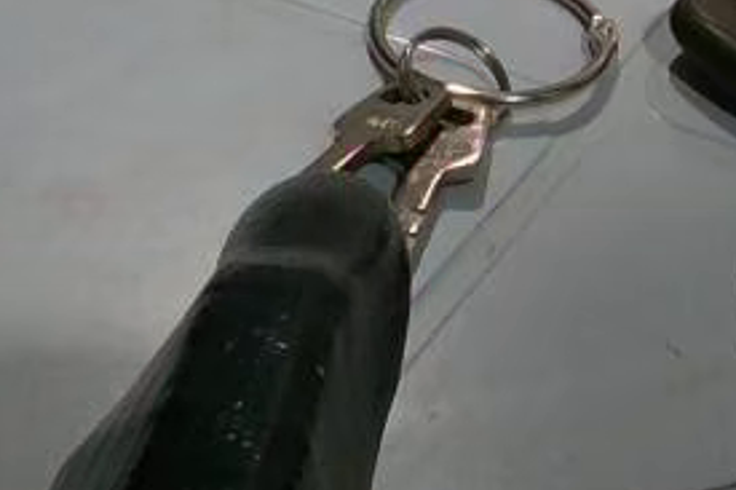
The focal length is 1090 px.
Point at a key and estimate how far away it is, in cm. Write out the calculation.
Position in the image: (392, 124)
Edge pixels: (313, 161), (445, 95)
Apparent size = sqrt((445 - 313)^2 + (161 - 95)^2) = 148 px
Real size ≈ 2.2 cm
Distance from the camera = focal length * real size / apparent size = 1090 * 2.2 / 148 = 16.2 cm
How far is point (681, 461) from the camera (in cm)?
12.3
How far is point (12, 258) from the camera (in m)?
0.132
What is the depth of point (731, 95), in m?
0.173
